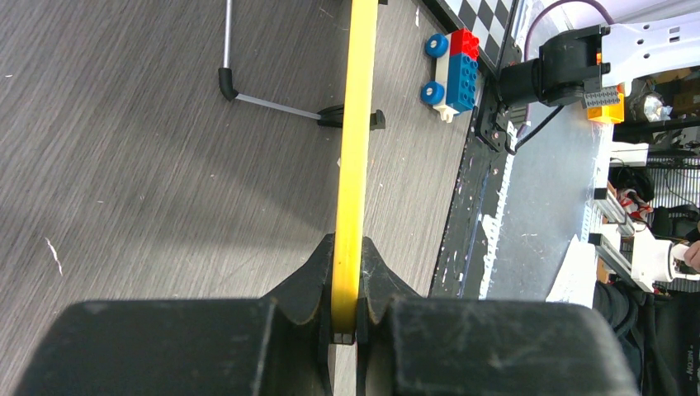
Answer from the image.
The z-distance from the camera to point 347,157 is 0.091 m.
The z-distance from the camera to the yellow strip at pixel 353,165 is 0.091 m.
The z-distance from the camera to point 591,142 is 0.846 m.
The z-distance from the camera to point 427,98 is 0.447 m.
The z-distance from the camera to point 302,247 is 0.340 m.
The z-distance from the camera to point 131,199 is 0.252 m.
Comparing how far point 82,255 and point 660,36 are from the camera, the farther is point 660,36.
